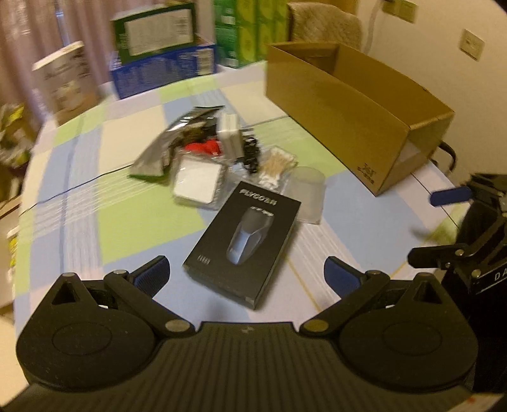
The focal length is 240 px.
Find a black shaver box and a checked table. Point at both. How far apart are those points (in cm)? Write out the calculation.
Black shaver box: pixel (242, 244), depth ≈ 23.5 cm
Checked table: pixel (79, 203), depth ≈ 32.0 cm
Difference across the image ≈ 27.4 cm
Depth difference = 32.0 - 23.5 = 8.5 cm
Straight-line distance = √(difference across the image² + depth difference²) = √(27.4² + 8.5²) = 28.7 cm
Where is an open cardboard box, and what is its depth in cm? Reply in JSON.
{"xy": [358, 114], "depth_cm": 29.5}
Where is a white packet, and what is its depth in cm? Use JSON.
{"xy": [196, 184], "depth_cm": 30.6}
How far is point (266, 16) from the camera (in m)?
0.543
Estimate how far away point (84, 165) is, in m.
0.371
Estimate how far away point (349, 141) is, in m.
0.338
